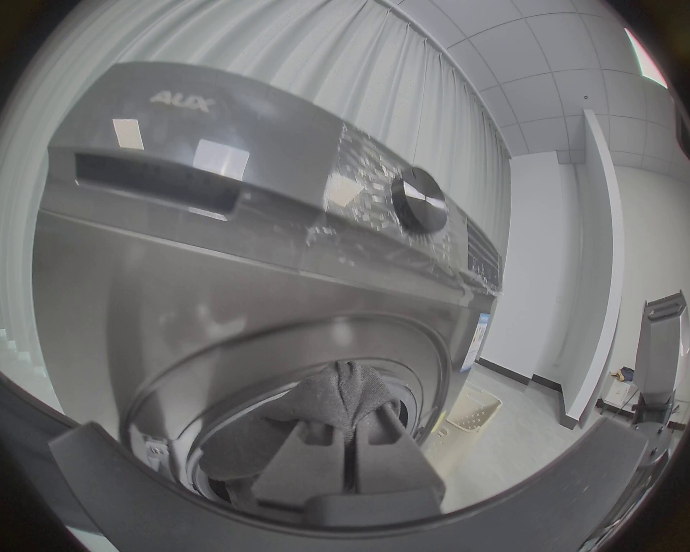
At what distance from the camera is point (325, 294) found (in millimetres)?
124

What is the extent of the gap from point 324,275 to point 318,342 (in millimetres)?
56

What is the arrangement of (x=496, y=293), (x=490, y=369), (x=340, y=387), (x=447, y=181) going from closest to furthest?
(x=340, y=387) < (x=496, y=293) < (x=447, y=181) < (x=490, y=369)

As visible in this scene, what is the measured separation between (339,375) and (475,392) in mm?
999

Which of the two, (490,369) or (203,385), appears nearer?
(203,385)

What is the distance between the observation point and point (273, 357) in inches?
4.90

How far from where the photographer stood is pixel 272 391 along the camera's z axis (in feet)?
0.419

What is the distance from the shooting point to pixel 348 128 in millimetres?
121

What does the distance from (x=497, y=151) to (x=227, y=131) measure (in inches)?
113.34

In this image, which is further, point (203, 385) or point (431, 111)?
point (431, 111)

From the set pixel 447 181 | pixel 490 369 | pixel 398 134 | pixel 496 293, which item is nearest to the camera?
pixel 496 293

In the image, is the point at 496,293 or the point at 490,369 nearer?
the point at 496,293

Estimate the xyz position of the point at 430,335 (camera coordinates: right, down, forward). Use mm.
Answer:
(101, 71, 203)

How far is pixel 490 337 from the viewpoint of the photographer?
71.77 inches

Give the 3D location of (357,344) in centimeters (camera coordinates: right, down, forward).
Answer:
(1.1, 6.1, 15.9)

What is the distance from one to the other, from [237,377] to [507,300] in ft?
8.355

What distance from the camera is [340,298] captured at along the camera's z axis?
0.130m

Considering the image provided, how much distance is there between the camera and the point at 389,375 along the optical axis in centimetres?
18.7

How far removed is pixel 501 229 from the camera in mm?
1640

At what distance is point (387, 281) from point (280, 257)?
8.4cm

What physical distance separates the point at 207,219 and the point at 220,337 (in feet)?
0.224

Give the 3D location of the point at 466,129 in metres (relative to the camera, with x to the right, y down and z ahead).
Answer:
(1.036, -1.236, 1.146)

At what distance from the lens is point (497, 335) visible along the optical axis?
1.758 metres
